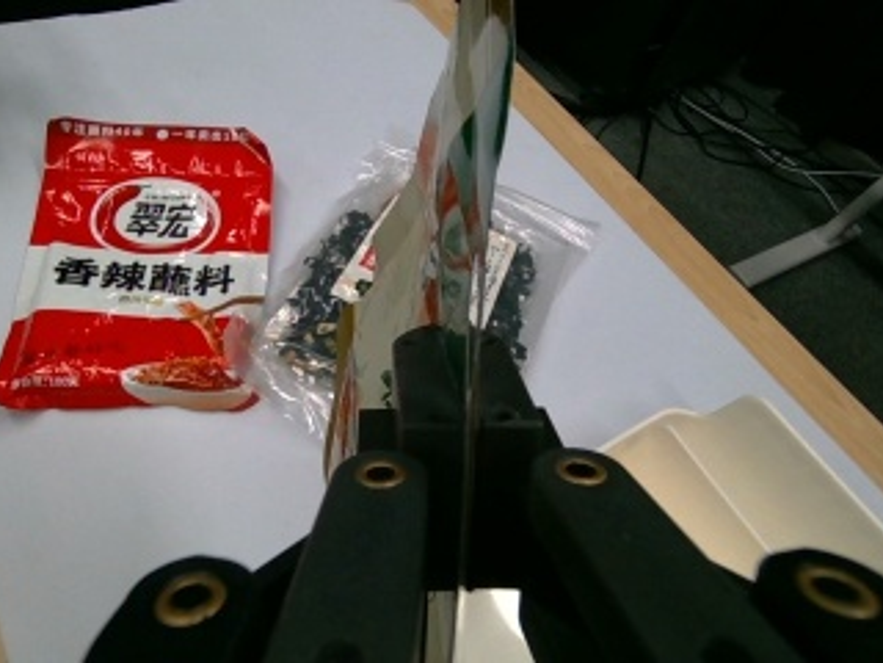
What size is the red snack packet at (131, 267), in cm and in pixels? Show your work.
Real size ~ 15.3 cm
Opposite edges: (27, 262), (267, 275)
Size in the image = sqrt((267 - 27)**2 + (275 - 262)**2) = 240 px
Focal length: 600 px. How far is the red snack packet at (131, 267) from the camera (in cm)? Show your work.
Distance = focal length * real size / size in the image = 600 * 15.3 / 240 = 38.2 cm
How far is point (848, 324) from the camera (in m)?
1.473
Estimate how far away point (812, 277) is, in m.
1.538
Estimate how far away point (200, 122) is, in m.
0.486
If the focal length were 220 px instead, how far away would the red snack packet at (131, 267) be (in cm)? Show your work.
Distance = focal length * real size / size in the image = 220 * 15.3 / 240 = 14.0 cm
